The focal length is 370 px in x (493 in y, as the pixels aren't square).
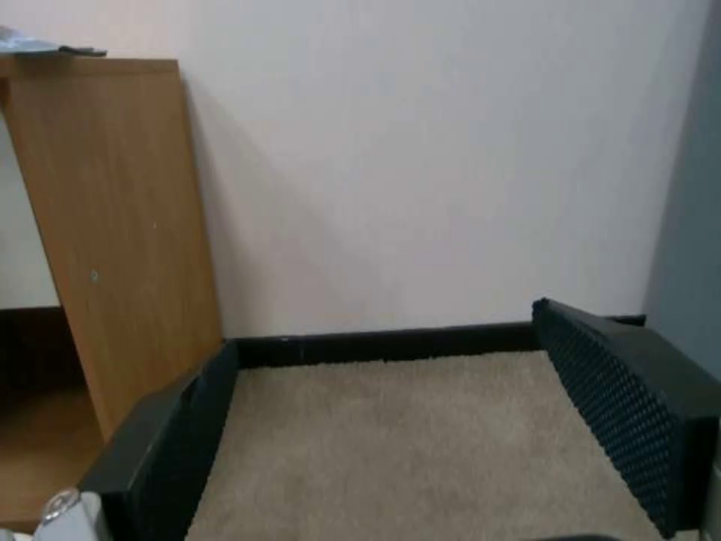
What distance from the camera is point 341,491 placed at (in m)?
0.57

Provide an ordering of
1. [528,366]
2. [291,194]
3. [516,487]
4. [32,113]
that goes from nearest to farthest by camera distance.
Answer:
[32,113], [516,487], [291,194], [528,366]

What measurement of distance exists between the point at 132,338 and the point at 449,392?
1.746ft

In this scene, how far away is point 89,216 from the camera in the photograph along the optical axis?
0.38 m

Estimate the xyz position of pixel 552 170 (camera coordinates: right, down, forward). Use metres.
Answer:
(0.331, -0.134, 0.632)

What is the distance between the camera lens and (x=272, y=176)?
637 millimetres

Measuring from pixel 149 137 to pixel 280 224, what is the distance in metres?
0.23

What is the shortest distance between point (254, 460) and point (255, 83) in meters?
0.47

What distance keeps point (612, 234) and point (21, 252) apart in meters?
0.85

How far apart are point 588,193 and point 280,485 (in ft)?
2.12

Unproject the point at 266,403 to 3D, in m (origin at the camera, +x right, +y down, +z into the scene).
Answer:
(-0.186, 0.189, 0.707)

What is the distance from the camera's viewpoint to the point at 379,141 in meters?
0.62

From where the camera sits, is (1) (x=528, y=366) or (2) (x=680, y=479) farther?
(1) (x=528, y=366)

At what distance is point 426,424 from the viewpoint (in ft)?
2.13

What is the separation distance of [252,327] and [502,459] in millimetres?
495

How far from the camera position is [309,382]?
28.93 inches

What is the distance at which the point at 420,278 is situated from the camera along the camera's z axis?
0.70 metres

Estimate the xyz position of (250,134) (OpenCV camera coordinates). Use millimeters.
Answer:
(-188, -176, 614)

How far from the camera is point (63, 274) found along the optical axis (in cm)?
34.5

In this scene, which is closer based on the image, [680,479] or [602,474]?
[680,479]

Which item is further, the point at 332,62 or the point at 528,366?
the point at 528,366

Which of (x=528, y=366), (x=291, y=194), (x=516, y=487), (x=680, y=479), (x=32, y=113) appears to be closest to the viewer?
(x=680, y=479)

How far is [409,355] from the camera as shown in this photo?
74.8cm
